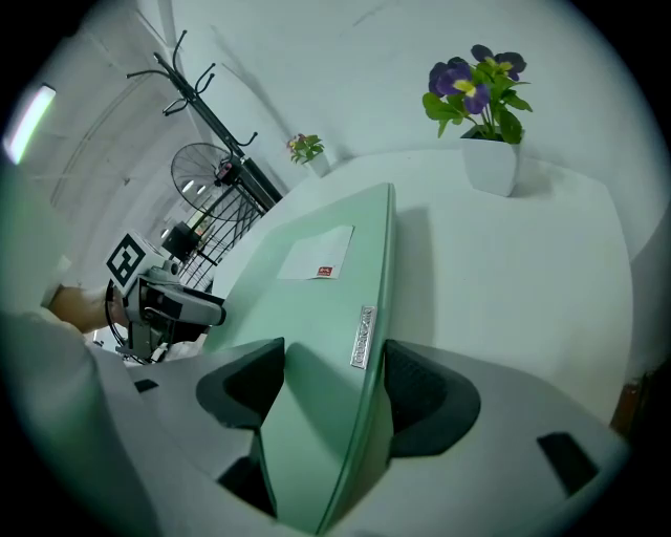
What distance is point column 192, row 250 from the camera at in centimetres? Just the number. 200.4
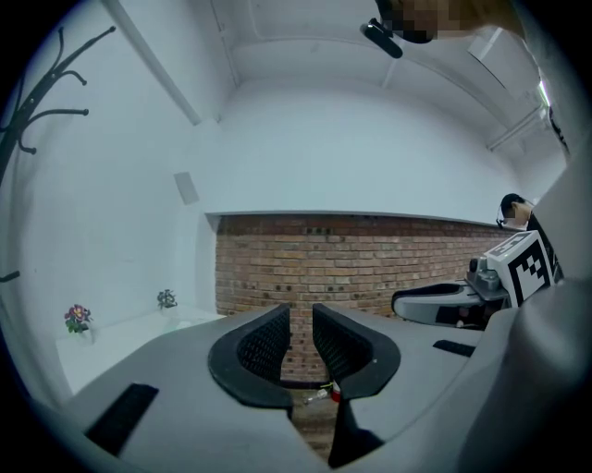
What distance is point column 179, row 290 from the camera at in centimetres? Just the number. 76.3
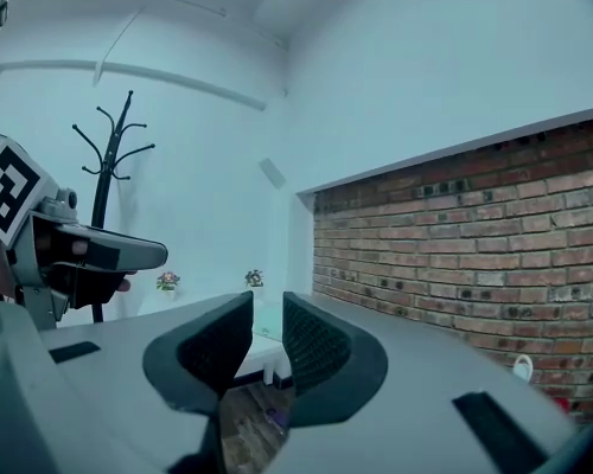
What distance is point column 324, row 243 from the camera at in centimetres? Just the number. 119.2
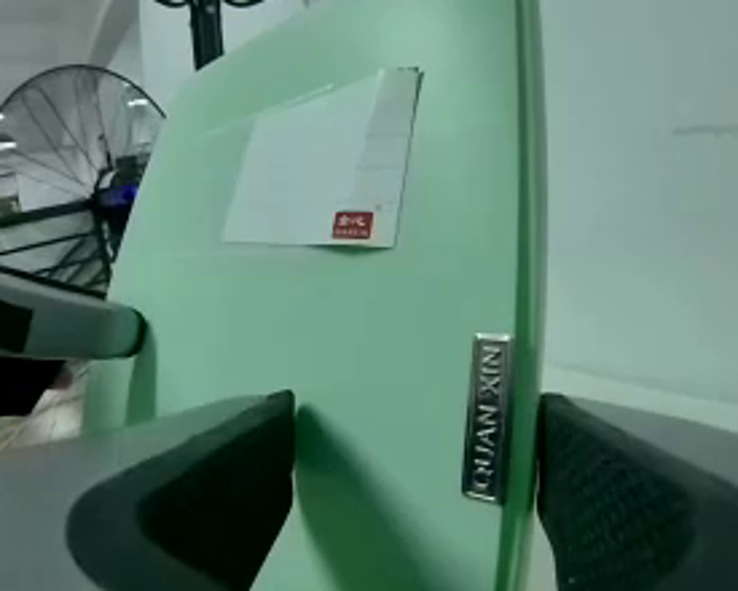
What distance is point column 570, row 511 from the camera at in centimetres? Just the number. 7.6
